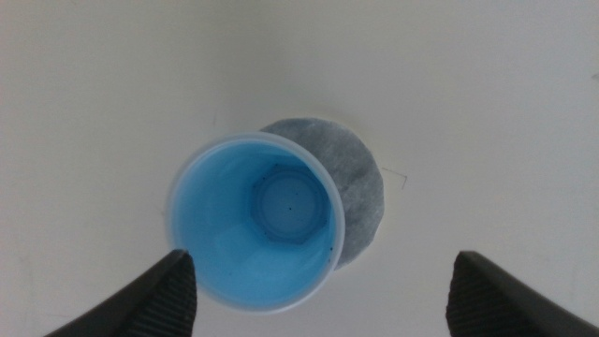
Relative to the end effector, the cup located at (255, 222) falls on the left.
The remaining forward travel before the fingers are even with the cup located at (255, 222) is 0.116 m.
